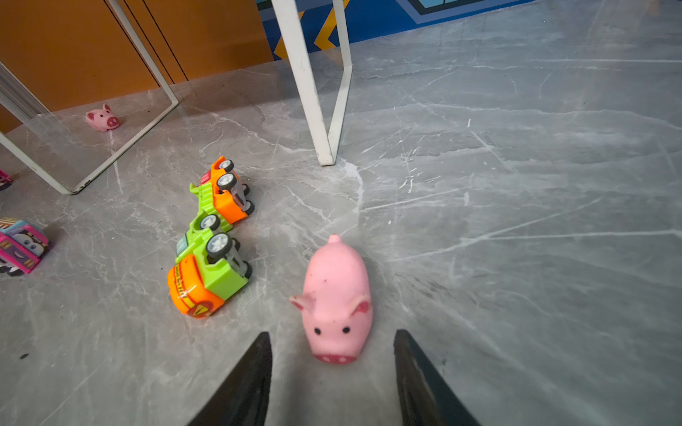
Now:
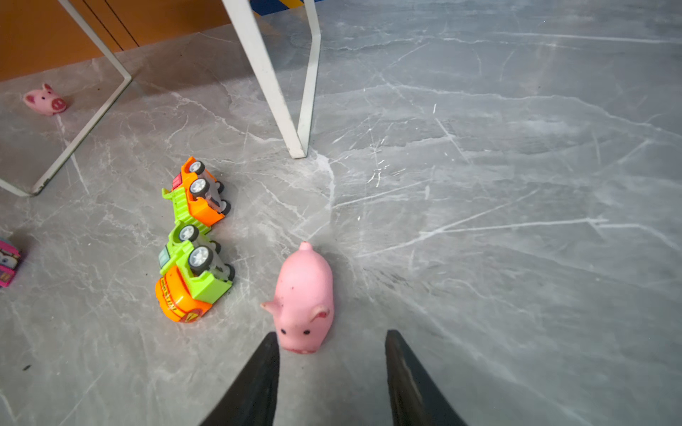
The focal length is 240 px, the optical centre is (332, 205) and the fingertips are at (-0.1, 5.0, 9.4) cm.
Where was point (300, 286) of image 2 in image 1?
[335, 278]
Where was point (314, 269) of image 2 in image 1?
[350, 261]
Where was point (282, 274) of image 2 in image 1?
[311, 266]
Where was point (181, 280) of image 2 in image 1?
[196, 268]
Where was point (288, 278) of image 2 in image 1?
[319, 271]
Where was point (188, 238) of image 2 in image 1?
[209, 226]
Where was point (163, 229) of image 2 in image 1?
[186, 227]
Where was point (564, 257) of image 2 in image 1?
[650, 272]
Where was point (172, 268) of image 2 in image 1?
[188, 255]
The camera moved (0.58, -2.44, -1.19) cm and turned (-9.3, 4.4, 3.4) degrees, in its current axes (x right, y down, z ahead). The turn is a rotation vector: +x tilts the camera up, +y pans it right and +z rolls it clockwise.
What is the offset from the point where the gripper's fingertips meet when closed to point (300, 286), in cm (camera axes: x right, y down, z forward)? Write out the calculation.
Same point in image 1: (335, 278)
Lens distortion: small
Corrected for the turn = (335, 278) rotated by (9.3, -4.4, -3.4) degrees = (320, 237)
Disparity in y = 237 - 286 = -49 px
Pixels from centre = 237 - 205 = 32 px
Depth = (focal length * move down - pixels from centre * move ahead) / disparity = (240 * (-2.44) - 32 * (-1.19)) / (-49) = (-585.6 - (-38.08)) / (-49) = -547.52 / (-49) = 11.2 cm
Right of the camera ≈ -1.5 cm
Down from the camera ≈ 3.5 cm
Offset = (right, down, depth) - fingertips = (-1.5, 3.5, 11.2) - (-0.1, 5.0, 9.4) = (-1.4, -1.5, 1.8) cm
Between the fingers? no
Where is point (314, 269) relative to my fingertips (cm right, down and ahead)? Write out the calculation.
Same point in image 1: (350, 261)
Lens distortion: small
Corrected for the turn = (350, 261) rotated by (9.3, -4.4, -3.4) degrees = (333, 220)
Disparity in y = 220 - 269 = -49 px
Pixels from centre = 220 - 205 = 15 px
Depth = (focal length * move down - pixels from centre * move ahead) / disparity = (240 * (-2.44) - 15 * (-1.19)) / (-49) = (-585.6 - (-17.85)) / (-49) = -567.75 / (-49) = 11.6 cm
Right of the camera ≈ -0.9 cm
Down from the camera ≈ 2.9 cm
Offset = (right, down, depth) - fingertips = (-0.9, 2.9, 11.6) - (-0.1, 5.0, 9.4) = (-0.8, -2.1, 2.2) cm
Between the fingers? no
